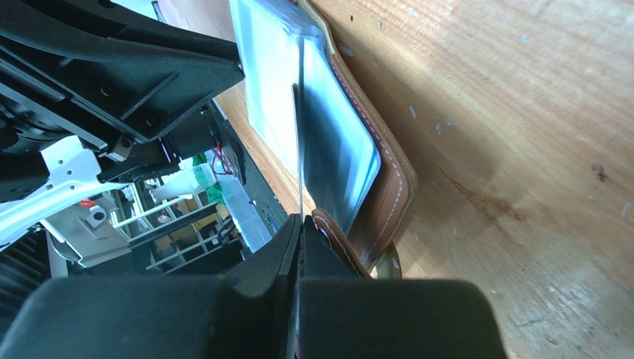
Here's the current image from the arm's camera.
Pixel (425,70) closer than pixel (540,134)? No.
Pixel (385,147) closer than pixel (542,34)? No.
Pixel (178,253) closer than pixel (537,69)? No.
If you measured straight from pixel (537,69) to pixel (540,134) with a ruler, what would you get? 14 mm.
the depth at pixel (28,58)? 158 mm.
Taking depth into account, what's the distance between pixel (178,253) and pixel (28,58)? 5175 mm.
